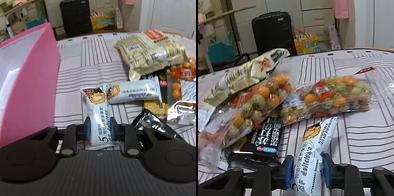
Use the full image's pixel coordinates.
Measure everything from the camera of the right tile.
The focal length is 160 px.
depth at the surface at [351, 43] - 125.9 centimeters
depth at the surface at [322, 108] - 22.1 centimeters
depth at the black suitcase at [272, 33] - 145.8 centimeters
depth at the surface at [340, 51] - 46.2 centimeters
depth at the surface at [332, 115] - 22.7 centimeters
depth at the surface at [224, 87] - 24.4 centimeters
